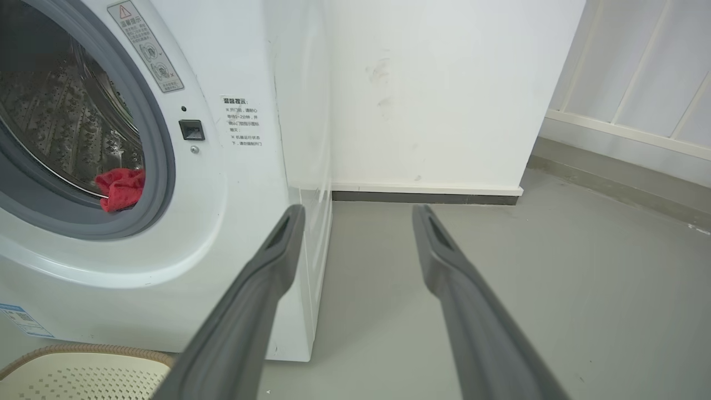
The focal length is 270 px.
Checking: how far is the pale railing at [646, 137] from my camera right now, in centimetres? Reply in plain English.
The camera sees the pale railing at [646, 137] at a depth of 111.7 cm.
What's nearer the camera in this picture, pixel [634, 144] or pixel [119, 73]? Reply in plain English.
Comparing how far pixel [634, 144] and pixel [119, 73] are from the camera, the nearer is pixel [119, 73].
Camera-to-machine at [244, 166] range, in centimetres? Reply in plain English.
From where the picture was taken, the machine at [244, 166] is about 29.3 cm away.
